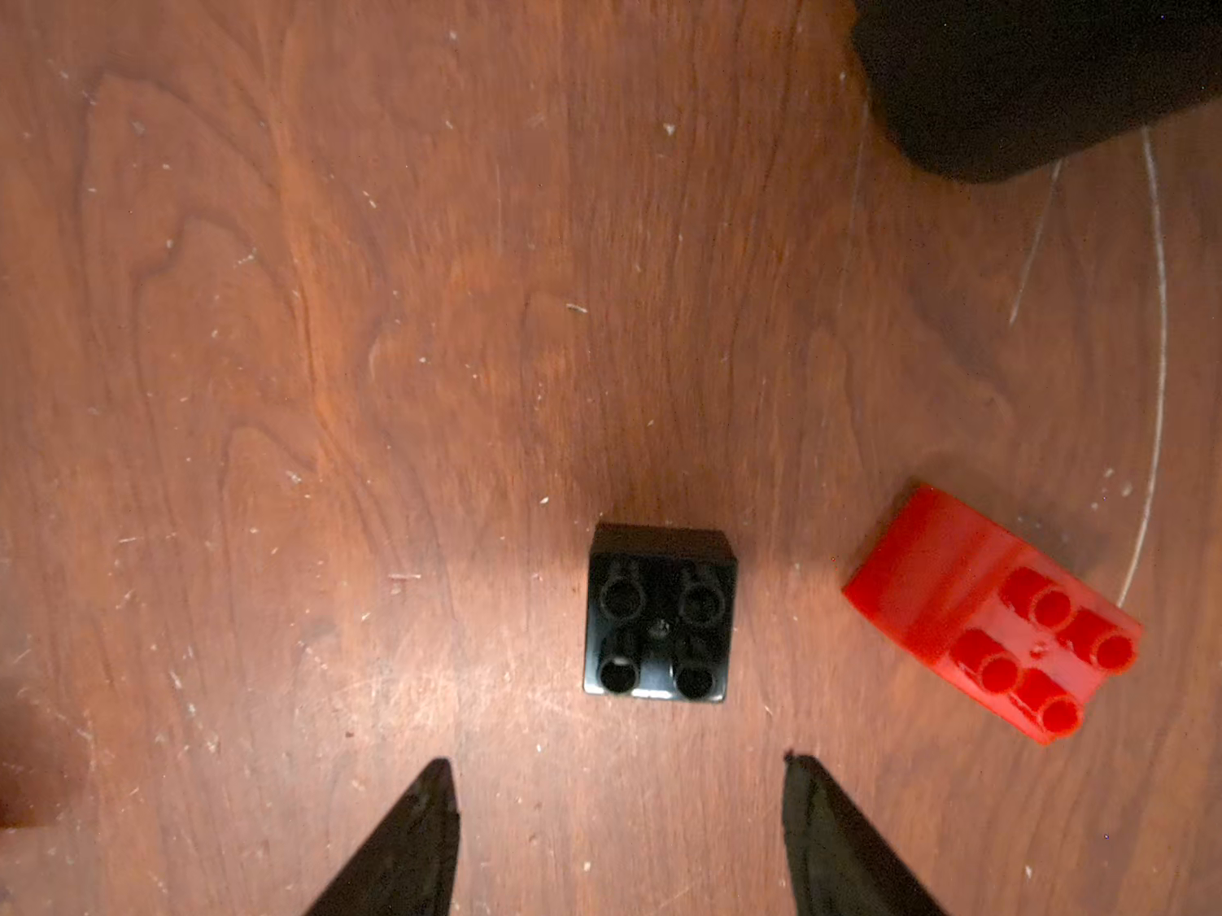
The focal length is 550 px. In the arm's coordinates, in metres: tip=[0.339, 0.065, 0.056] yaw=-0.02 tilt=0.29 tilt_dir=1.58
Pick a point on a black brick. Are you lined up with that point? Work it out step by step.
Black brick: pixel (659, 621)
Going straight down, the gripper lands at: (630, 700)
Offset right in the image: about 0.006 m
Offset up in the image: about 0.017 m
Image right, in the arm's axes = (cos(yaw), sin(yaw)) = (cos(-0.02), sin(-0.02)) = (1.000, -0.020)
Image up, in the arm's axes = (-sin(yaw), cos(yaw)) = (0.020, 1.000)
Move = offset right * image right + offset up * image up = 0.006 * (1.000, -0.020) + 0.017 * (0.020, 1.000) = (0.006, 0.017) m
New position = tip + move = (0.339, 0.065) + (0.006, 0.017) = (0.345, 0.082) m
Length of the move = sqrt(0.006^2 + 0.017^2) = 0.018 m
Lined up (within 0.02 m)? 0.018 < 0.02, so yes
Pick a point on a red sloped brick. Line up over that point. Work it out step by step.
Red sloped brick: pixel (987, 613)
Going straight down, the gripper lands at: (630, 700)
Offset right in the image: about 0.077 m
Offset up in the image: about 0.020 m
Image right, in the arm's axes = (cos(yaw), sin(yaw)) = (cos(-0.02), sin(-0.02)) = (1.000, -0.020)
Image up, in the arm's axes = (-sin(yaw), cos(yaw)) = (0.020, 1.000)
Move = offset right * image right + offset up * image up = 0.077 * (1.000, -0.020) + 0.020 * (0.020, 1.000) = (0.077, 0.018) m
New position = tip + move = (0.339, 0.065) + (0.077, 0.018) = (0.416, 0.083) m
Length of the move = sqrt(0.077^2 + 0.018^2) = 0.079 m
Lined up before the move (within 0.02 m)? 0.079 >= 0.02, so no
